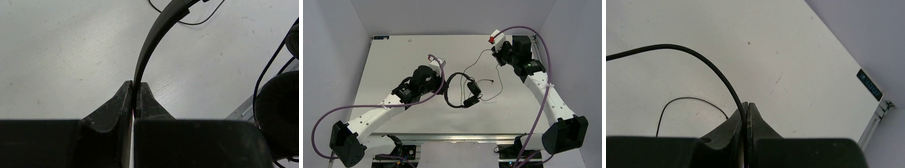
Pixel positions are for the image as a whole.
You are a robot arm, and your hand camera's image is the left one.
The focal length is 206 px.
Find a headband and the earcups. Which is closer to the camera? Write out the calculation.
Headband: pixel (158, 35), depth: about 10.9 cm
Earcups: pixel (286, 113), depth: about 16.2 cm
Compare the depths: 10.9 < 16.2
Closer: headband
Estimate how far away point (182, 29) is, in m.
0.38
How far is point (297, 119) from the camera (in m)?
0.16
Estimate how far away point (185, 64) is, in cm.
37.5
